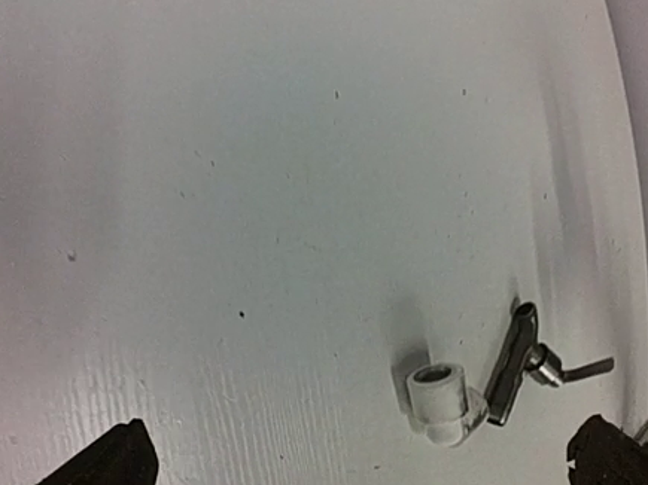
The spot at [410, 292] lies at roughly 333 mm from the camera.
The spot at [343, 421] lies at roughly 292 mm from the camera.
The spot at [425, 3] lies at roughly 367 mm from the camera.
The spot at [545, 213] lies at roughly 460 mm from the camera.
The spot at [319, 259] lies at roughly 290 mm from the camera.
The spot at [641, 212] lies at roughly 666 mm from the camera.
The distance from the camera to the spot at [255, 194] comes out to 266 mm.
As the crow flies, the spot at [410, 292] to the spot at [255, 194] is 129 mm.
